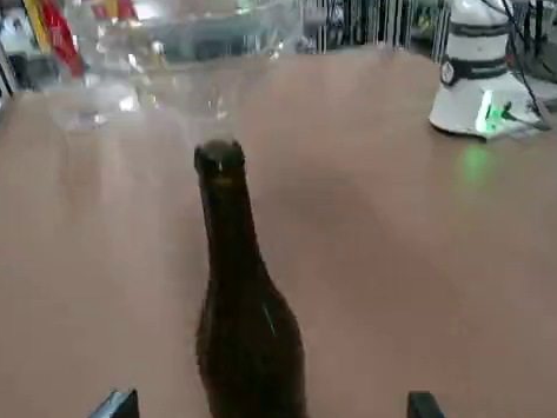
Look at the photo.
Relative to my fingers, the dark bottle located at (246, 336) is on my left.
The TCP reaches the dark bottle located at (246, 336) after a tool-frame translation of 1.4 inches to the left, 1.5 inches down and 7.1 inches forward.
